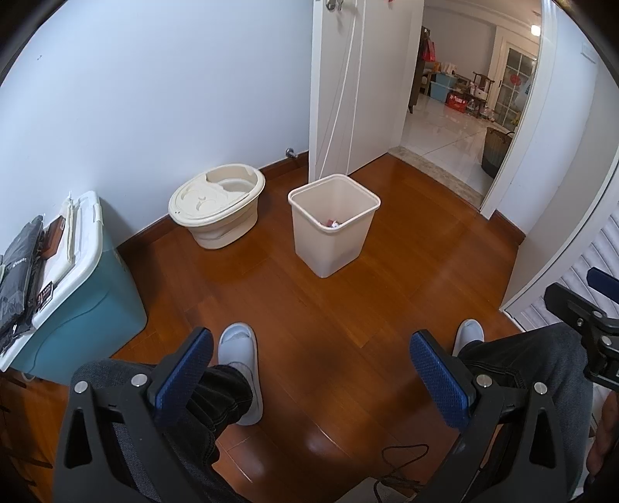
**Point to a cream oval tub, then give the depth in inches. Return JSON.**
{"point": [217, 207], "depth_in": 29.6}

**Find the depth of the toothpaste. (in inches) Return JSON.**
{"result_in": null}

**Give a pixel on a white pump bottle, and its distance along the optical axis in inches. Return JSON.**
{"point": null, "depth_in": null}

**Find a white door. Give the pixel, then the depth in inches. Return JSON.**
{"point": [347, 96], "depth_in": 32.4}

